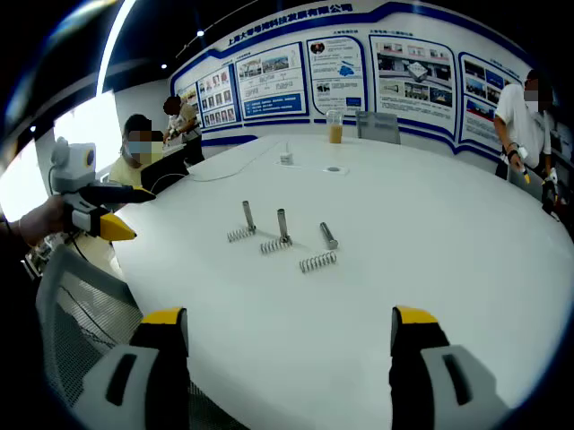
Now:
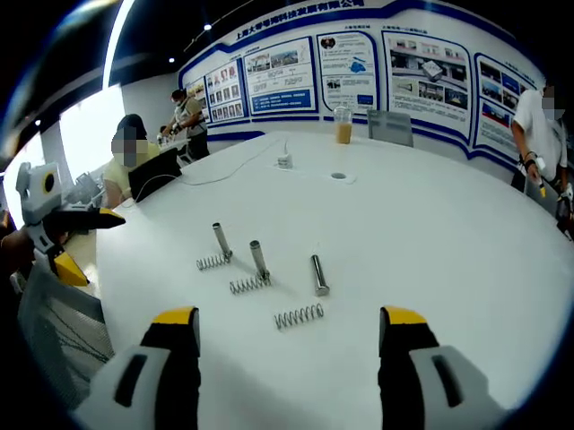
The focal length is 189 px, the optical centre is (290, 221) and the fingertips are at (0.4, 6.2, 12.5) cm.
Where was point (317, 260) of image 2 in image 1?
[325, 226]
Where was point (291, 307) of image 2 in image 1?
[312, 255]
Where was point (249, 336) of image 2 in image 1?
[280, 281]
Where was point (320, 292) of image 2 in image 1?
[331, 245]
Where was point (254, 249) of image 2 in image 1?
[280, 214]
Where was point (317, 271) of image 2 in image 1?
[326, 233]
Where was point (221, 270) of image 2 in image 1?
[249, 239]
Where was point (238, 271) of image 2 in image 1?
[263, 238]
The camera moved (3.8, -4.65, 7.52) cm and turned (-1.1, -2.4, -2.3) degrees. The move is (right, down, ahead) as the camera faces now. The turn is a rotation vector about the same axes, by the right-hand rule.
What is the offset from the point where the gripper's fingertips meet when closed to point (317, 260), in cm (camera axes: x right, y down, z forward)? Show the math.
Same point in image 1: (325, 226)
Lens distortion: small
With the camera's turn undone = (325, 226) rotated by (1.1, 2.4, 2.3) degrees = (333, 224)
Disparity in y = 224 - 260 = -36 px
Pixels from centre = 224 - 221 = 3 px
Depth = (focal length · move down - pixels from centre · move ahead) / disparity = (189 · (-4.65) - 3 · 7.52) / (-36) = (-878.85 - 22.56) / (-36) = -901.41 / (-36) = 25.0 cm
Right of the camera ≈ 3.7 cm
Down from the camera ≈ 5.3 cm
Offset = (right, down, depth) - fingertips = (3.7, 5.3, 25.0) - (0.4, 6.2, 12.5) = (3.3, -0.9, 12.5) cm
If I closed now, would that point be between the fingertips? no
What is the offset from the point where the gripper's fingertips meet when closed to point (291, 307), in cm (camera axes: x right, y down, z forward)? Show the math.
Same point in image 1: (312, 255)
Lens distortion: too large to triangulate
Estimated depth ≈ 19.9 cm
Right of the camera ≈ 0.2 cm
Down from the camera ≈ 9.8 cm
Offset = (right, down, depth) - fingertips = (0.2, 9.8, 19.9) - (0.4, 6.2, 12.5) = (-0.2, 3.6, 7.4) cm
If I closed now, would that point be between the fingertips? no
